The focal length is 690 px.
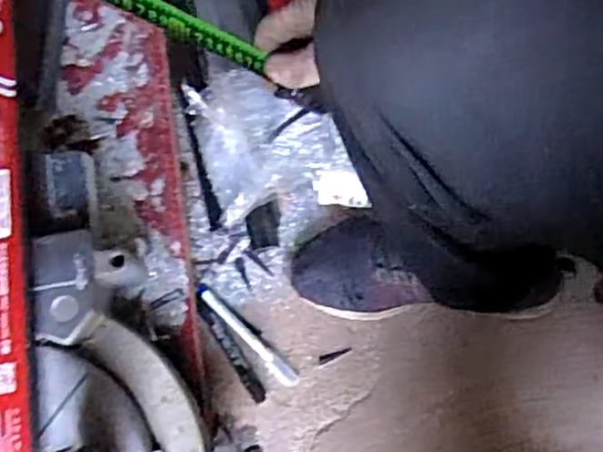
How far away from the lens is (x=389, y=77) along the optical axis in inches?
12.85

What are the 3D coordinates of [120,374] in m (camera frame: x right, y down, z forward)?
(-0.171, 0.141, 0.658)

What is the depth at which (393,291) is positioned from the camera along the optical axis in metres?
0.706

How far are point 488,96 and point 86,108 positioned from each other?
0.582 m

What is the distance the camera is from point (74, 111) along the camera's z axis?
806 mm

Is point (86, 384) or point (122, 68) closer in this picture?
point (86, 384)

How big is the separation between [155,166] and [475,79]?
1.701 feet

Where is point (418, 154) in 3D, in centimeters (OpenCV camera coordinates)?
(6.1, -3.8, 36.3)

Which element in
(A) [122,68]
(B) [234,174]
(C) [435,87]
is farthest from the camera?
(A) [122,68]

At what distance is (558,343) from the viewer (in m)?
0.738

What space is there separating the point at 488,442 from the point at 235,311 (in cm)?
29.9

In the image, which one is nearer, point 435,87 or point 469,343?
point 435,87

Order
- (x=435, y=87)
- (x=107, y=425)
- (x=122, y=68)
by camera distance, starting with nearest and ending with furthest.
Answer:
(x=435, y=87) → (x=107, y=425) → (x=122, y=68)

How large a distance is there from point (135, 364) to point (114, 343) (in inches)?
1.16

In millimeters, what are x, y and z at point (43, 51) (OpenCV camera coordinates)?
(-309, -209, 832)

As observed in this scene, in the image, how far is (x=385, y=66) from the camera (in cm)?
32.2

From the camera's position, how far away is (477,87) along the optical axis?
330 millimetres

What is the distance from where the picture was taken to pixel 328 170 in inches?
28.18

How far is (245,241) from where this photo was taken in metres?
0.780

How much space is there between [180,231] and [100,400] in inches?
7.92

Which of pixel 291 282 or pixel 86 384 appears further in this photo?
pixel 291 282

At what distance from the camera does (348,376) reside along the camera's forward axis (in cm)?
73.5

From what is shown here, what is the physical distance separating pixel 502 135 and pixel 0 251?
0.490 m
